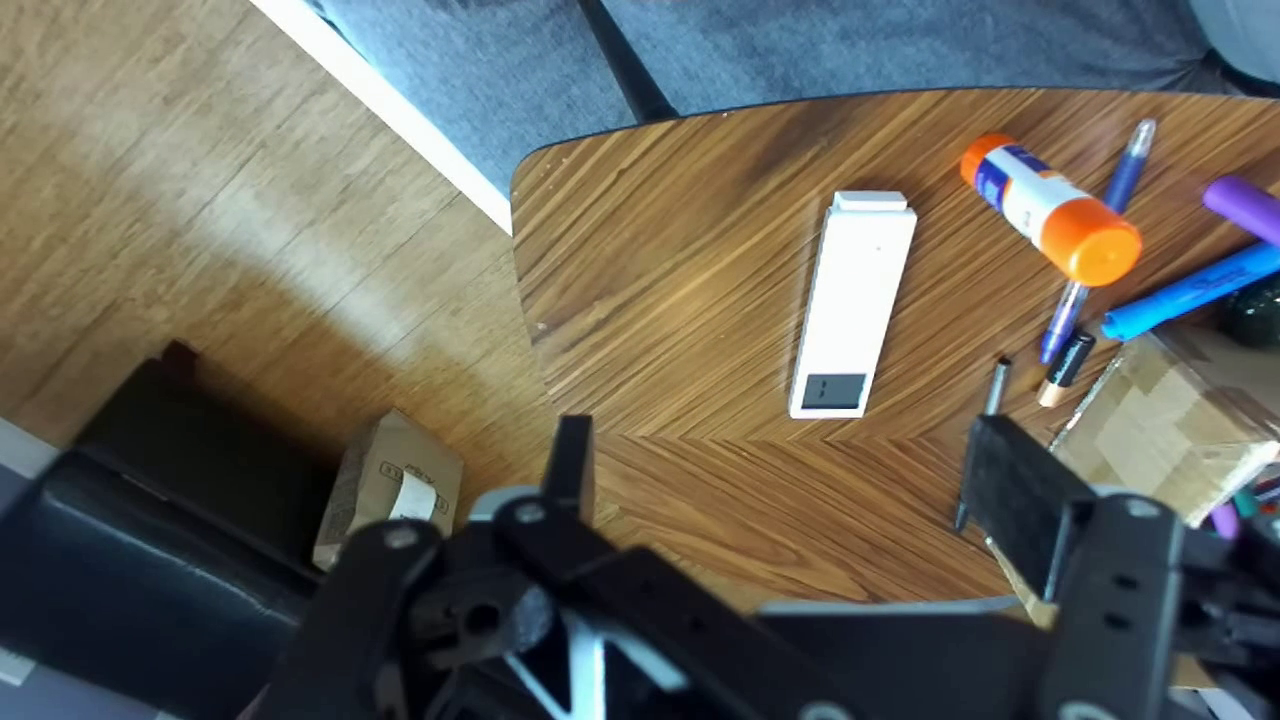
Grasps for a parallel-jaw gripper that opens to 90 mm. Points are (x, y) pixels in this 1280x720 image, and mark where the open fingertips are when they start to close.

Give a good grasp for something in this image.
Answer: [[1015, 266], [1115, 173]]

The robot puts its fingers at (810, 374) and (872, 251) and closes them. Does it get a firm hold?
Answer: No

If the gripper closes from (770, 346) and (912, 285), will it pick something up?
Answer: Yes

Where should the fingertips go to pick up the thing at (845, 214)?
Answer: [[783, 303], [901, 307]]

